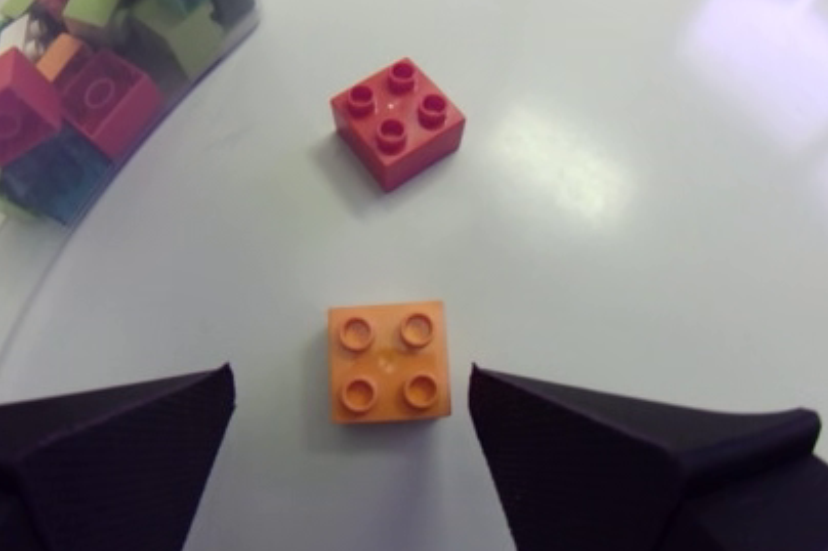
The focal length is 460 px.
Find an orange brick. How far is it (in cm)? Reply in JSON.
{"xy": [388, 359], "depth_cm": 11.9}
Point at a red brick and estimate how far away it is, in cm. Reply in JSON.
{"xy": [400, 121], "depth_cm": 13.5}
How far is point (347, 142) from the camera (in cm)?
15.8
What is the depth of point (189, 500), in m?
0.081
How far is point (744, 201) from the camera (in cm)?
13.8
